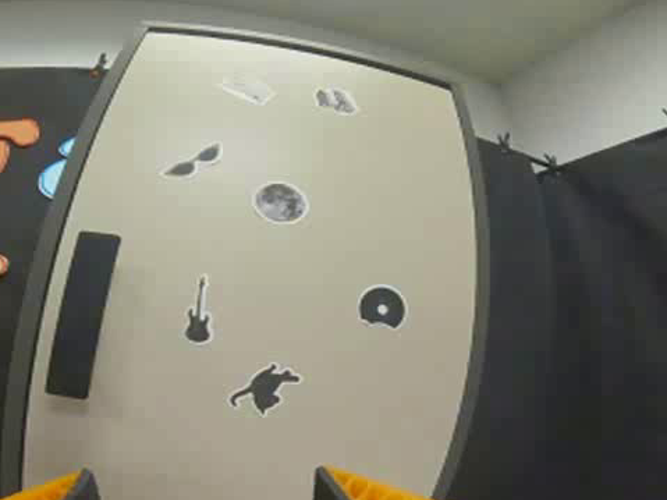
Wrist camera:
### Is point x=137, y=181 further back in the scene than point x=475, y=87? True or false?
False.

### Camera distance of the cabinet door near x=256, y=351?
Approximately 335 millimetres.

### Estimate the distance between the camera and point x=124, y=290.
Approximately 316 millimetres.

### So how far away from us is point x=522, y=105 in this picture?
Approximately 2071 millimetres.

### Is point x=501, y=307 at a shallower depth than point x=68, y=368? True or false?
False.

### How far back from the lens is point x=581, y=351?
Approximately 1063 millimetres.

### Kindly provide the distance between point x=68, y=368 and the cabinet door near x=256, y=351.
Approximately 141 millimetres.

